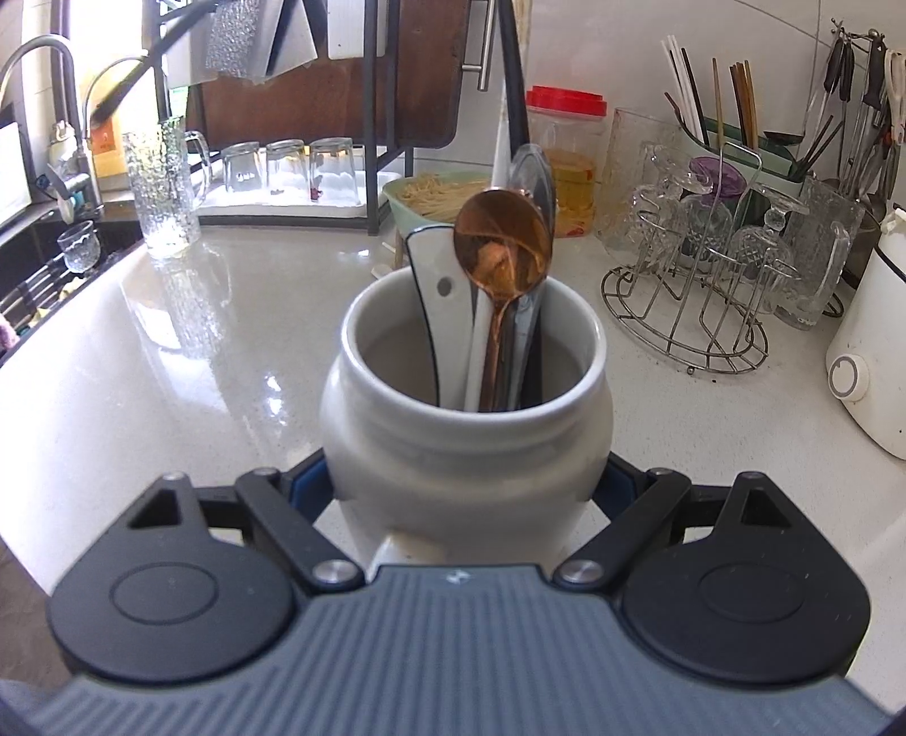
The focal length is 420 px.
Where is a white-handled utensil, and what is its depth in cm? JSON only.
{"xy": [442, 282], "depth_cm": 10.8}
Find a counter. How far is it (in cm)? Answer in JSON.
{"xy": [226, 351], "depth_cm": 28.3}
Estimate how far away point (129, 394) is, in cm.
23.8
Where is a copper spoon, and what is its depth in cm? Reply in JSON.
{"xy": [503, 249], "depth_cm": 10.3}
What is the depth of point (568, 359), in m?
0.11
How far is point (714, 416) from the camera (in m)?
0.26
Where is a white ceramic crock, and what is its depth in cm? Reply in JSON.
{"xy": [465, 429], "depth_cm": 7.6}
